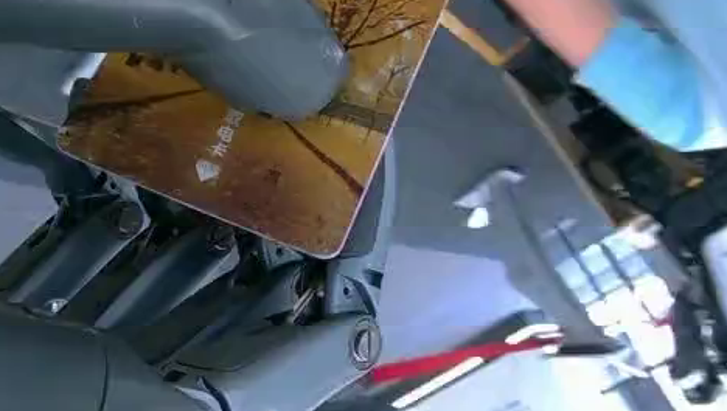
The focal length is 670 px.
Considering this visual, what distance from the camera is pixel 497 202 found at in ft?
12.560

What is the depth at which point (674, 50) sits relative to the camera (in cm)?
71.5

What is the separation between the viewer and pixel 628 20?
2.363 feet

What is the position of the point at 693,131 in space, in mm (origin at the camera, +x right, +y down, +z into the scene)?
(350, -80, 735)

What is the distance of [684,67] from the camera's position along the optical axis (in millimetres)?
713

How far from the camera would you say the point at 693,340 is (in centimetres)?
183.3

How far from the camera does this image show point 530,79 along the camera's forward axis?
281.0 cm

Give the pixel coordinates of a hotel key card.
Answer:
(379, 14)

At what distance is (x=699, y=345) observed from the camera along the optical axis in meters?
1.824

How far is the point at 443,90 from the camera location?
2650mm
